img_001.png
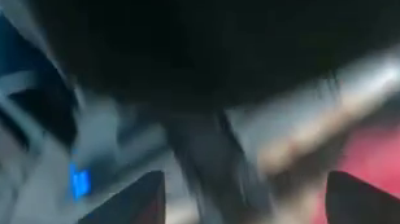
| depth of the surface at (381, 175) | 61.1 centimetres |
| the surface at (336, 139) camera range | 74.1 centimetres |
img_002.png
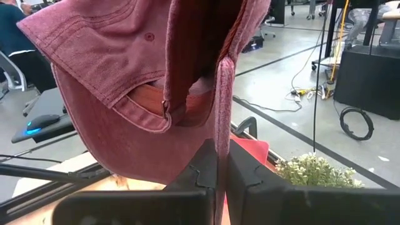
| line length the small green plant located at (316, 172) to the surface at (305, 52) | 409.8 centimetres |
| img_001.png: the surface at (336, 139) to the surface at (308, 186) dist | 11.5 centimetres |
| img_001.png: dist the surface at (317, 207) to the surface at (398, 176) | 12.4 centimetres |
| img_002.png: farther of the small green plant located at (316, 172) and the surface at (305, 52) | the surface at (305, 52) |
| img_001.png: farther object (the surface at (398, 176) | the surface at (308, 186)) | the surface at (308, 186) |
